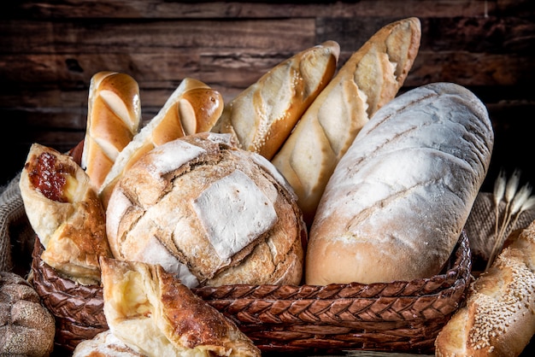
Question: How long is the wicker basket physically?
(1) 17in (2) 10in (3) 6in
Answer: 1

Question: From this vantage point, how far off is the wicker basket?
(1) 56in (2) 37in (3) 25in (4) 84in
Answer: 2

